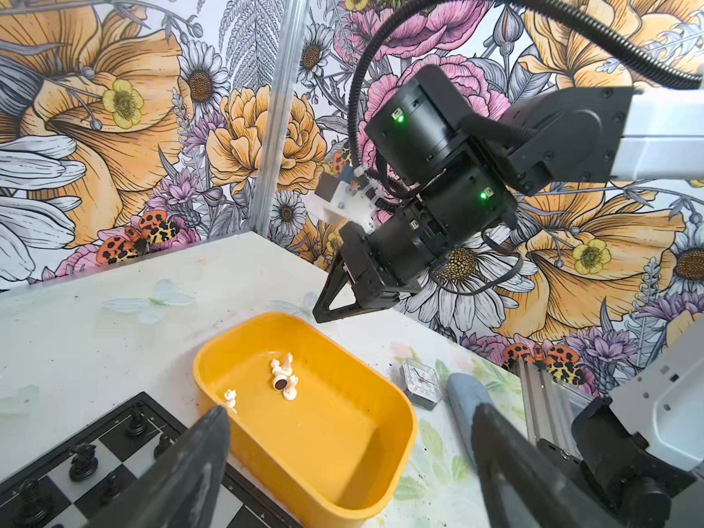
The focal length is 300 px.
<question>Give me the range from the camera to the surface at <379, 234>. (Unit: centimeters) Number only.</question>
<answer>26.7</answer>
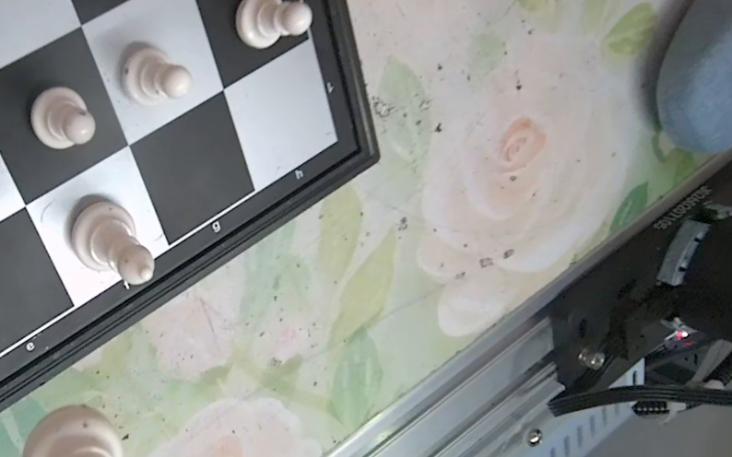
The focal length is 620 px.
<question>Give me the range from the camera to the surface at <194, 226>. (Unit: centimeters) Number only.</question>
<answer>19.9</answer>
